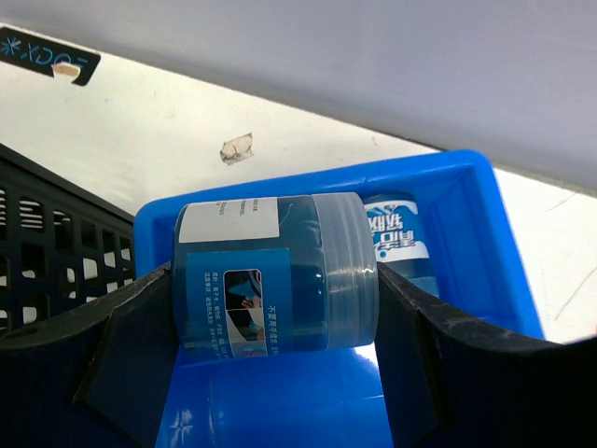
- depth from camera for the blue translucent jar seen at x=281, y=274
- ~105 mm
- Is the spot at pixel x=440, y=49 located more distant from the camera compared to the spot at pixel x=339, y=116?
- Nope
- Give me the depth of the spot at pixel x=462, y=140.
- ~287 mm
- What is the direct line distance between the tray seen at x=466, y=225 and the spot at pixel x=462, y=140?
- ~111 mm
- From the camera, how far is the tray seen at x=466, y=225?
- ~206 mm
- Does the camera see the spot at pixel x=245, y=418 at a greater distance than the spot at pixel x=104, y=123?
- Nope
